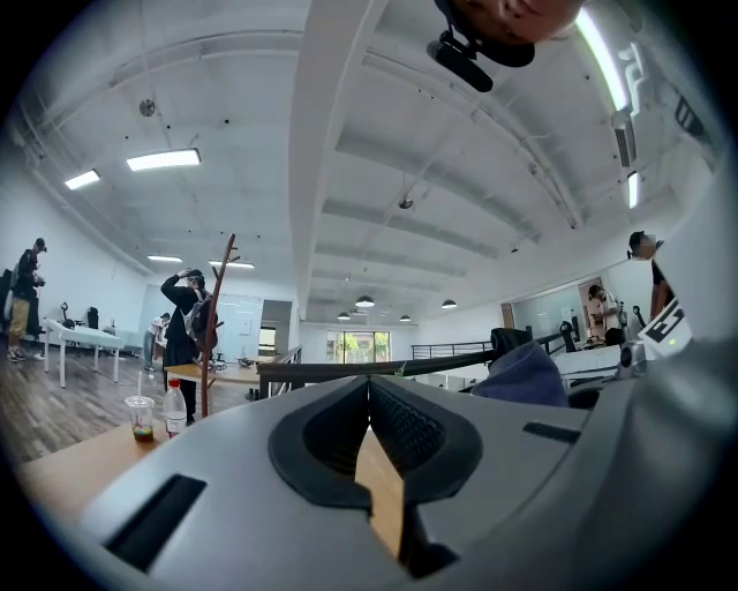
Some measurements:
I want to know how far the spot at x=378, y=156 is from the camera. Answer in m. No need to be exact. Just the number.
2.15

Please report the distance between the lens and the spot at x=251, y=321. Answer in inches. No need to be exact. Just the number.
170

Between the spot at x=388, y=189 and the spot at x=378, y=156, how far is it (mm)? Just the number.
837

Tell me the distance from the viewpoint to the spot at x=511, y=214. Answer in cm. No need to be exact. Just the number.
316

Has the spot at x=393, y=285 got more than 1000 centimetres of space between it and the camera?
Nope.

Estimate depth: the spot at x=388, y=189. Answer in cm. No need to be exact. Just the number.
296

